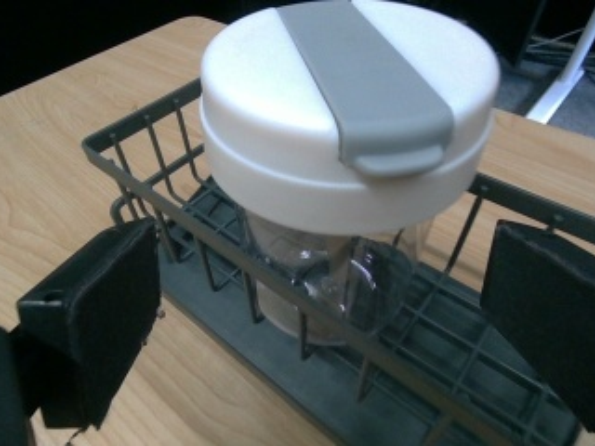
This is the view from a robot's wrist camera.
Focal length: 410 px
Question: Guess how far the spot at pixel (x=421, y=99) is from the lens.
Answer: 9.1 centimeters

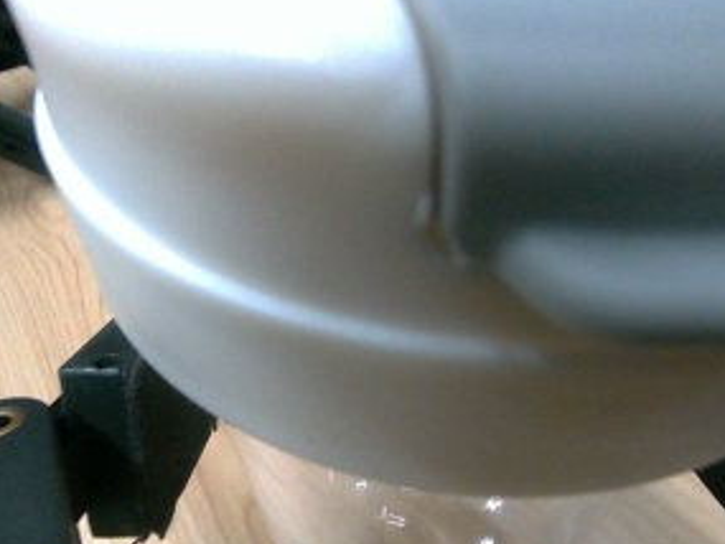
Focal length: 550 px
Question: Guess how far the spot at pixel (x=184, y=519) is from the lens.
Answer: 15.4 centimeters

